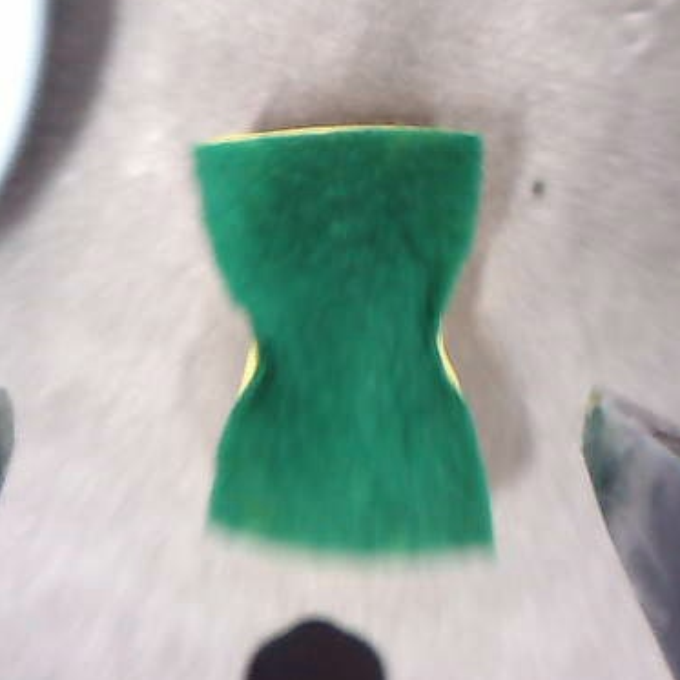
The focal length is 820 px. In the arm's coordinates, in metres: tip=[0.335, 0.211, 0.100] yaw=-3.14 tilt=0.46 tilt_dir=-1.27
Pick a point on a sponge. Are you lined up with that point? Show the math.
Sponge: at (347, 336)
Where the gripper would land: (337, 377)
Error right in the image ≈ 0.002 m
Error up in the image ≈ 0.009 m
Image right, in the arm's axes = (cos(yaw), sin(yaw)) = (cos(-3.14), sin(-3.14)) = (-1.000, -0.002)
Image up, in the arm's axes = (-sin(yaw), cos(yaw)) = (0.002, -1.000)
Move = error right × image right + error up × image up = 0.002 × (-1.000, -0.002) + 0.009 × (0.002, -1.000) = (-0.002, -0.009) m
Goal = tip + move = (0.335, 0.211) + (-0.002, -0.009) = (0.333, 0.202) m
Distance to move = √((-0.002)² + (-0.009)²) = 0.009 m
Lined up (within 0.02 m)? 0.009 < 0.02, so yes
